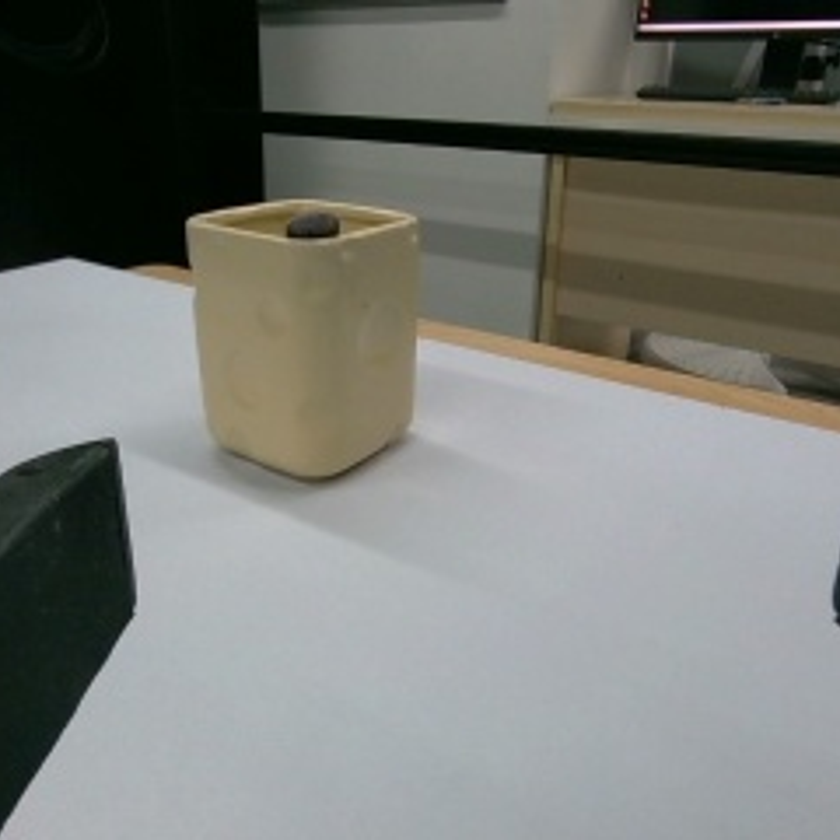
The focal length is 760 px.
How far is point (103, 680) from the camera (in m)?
0.228
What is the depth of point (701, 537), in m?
0.305
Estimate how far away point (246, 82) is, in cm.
160.3
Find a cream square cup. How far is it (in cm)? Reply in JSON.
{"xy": [306, 302], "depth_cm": 29.8}
